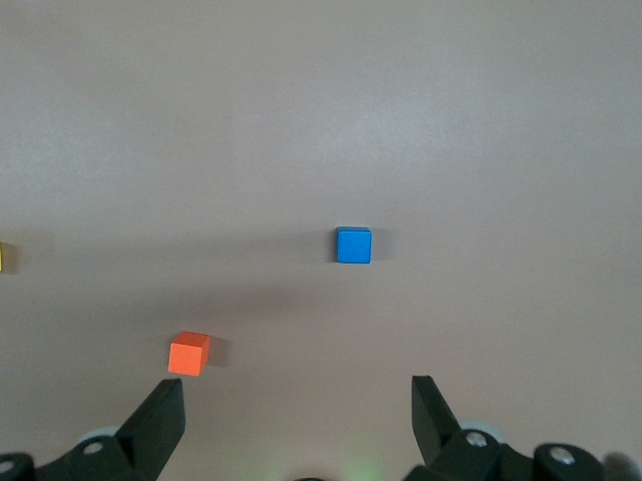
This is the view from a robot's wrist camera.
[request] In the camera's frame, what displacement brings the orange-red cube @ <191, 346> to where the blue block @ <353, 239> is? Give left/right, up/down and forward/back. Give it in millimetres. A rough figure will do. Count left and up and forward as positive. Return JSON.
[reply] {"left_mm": -253, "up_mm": 167, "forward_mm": -33}
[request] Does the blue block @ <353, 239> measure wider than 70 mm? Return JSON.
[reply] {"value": false}
